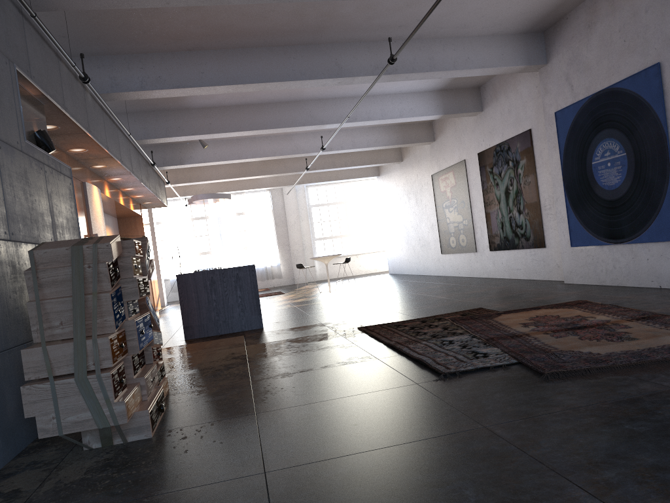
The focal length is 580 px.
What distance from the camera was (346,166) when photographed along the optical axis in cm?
1724

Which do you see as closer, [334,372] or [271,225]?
[334,372]

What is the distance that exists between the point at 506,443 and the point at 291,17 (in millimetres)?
6234

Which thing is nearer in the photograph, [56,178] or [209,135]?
[56,178]

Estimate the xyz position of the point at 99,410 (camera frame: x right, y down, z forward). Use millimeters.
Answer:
(-1453, 818, 3232)

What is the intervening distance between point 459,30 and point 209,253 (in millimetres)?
15495

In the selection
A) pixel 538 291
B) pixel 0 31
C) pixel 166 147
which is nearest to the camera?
pixel 0 31

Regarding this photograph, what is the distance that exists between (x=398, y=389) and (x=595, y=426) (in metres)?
1.46

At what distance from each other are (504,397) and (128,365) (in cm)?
241

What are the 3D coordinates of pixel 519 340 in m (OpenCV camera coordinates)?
(1.35, 0.65, 4.88)

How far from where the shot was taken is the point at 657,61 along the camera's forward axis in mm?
6847

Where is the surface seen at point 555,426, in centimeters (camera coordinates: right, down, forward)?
(94, 78, 278)

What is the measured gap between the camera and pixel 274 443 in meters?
3.10

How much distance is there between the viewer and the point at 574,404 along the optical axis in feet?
10.1

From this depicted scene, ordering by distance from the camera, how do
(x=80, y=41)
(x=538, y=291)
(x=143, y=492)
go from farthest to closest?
(x=538, y=291) → (x=80, y=41) → (x=143, y=492)

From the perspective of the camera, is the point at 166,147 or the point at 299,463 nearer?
the point at 299,463

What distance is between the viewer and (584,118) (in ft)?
27.3

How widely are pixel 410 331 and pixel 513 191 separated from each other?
18.9 feet

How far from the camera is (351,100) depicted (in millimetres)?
11353

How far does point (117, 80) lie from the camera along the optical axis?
773cm

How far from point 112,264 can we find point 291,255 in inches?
737

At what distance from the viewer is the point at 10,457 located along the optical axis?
343 cm

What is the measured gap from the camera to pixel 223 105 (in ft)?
35.4
